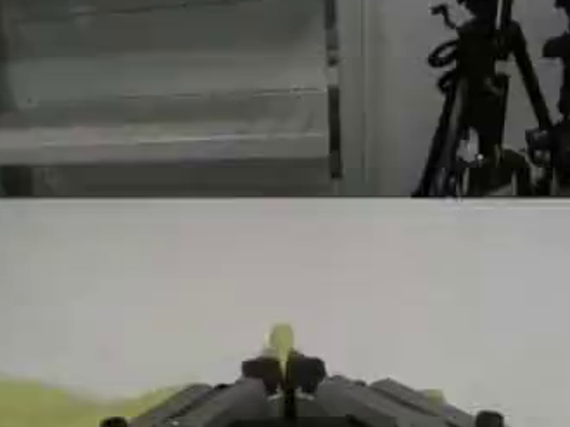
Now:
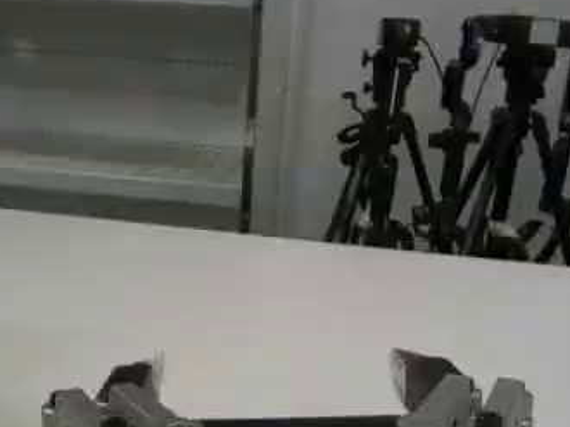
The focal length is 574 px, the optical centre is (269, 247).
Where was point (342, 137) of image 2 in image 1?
[434, 60]
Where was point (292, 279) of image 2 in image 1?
[418, 254]
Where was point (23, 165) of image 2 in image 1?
[94, 138]
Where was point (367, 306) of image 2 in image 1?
[524, 286]
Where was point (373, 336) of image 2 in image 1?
[546, 331]
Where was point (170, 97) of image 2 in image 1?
[236, 42]
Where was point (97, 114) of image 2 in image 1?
[163, 73]
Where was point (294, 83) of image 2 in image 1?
[371, 6]
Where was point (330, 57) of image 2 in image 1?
out of view
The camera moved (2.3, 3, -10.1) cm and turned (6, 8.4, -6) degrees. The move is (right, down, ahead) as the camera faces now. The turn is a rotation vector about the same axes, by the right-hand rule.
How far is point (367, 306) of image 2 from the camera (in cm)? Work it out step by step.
In image 1: (524, 286)
Lens distortion: small
With the camera's turn undone = (524, 286) rotated by (-6, -8.4, 6) degrees = (423, 365)
Shift in y = 365 - 306 = 59 px
Pixels from centre = 365 - 247 = 118 px
Depth = (focal length * move down - pixels from centre * move ahead) / shift = (574 * 3 - 118 * (-10.1)) / 59 = (1722 - (-1191.8)) / 59 = 2913.8 / 59 = 49.4 cm
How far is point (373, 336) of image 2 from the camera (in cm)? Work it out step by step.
In image 1: (546, 331)
Lens distortion: small
With the camera's turn undone = (546, 331) rotated by (-6, -8.4, 6) degrees = (441, 411)
Shift in y = 411 - 336 = 75 px
Pixels from centre = 411 - 247 = 164 px
Depth = (focal length * move down - pixels from centre * move ahead) / shift = (574 * 3 - 164 * (-10.1)) / 75 = (1722 - (-1656.4)) / 75 = 3378.4 / 75 = 45.0 cm
